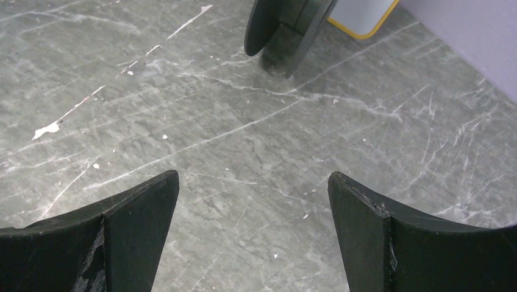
The spool, left of the hand or right of it?
Right.
What's the distance from my viewpoint to the spool? No need to be exact.
325 millimetres.
